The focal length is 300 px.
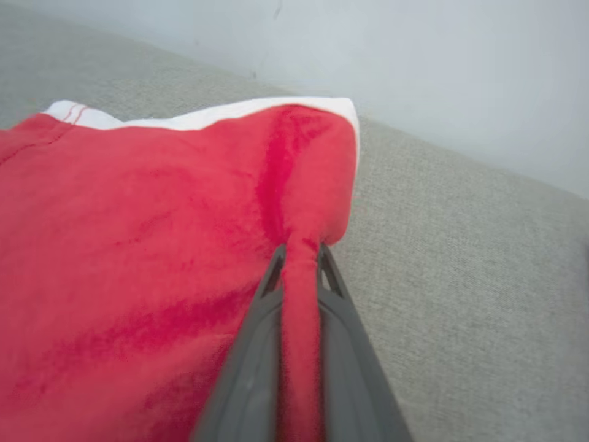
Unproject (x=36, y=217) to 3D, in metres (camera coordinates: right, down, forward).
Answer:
(-0.128, -0.002, 0.152)

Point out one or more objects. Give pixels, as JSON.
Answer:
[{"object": "garment", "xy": [102, 246]}]

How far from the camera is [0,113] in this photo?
0.201 meters

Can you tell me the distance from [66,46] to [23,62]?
4.3cm

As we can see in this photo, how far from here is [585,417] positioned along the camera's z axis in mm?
161

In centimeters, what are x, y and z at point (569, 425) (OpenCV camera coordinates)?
(15.6, 11.6, 15.7)

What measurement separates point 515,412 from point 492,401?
0.015 metres

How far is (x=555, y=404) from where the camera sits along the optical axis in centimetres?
16.2

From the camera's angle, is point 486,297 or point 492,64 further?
point 492,64

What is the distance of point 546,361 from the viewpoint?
17.7cm

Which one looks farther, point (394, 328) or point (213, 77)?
point (213, 77)

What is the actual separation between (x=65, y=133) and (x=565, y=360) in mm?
352

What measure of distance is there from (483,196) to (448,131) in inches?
7.42

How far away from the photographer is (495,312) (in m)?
0.190

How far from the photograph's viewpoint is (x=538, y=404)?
0.161 meters

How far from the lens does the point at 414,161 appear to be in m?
0.278

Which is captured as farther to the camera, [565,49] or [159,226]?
[565,49]

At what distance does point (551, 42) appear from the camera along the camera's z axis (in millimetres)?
303
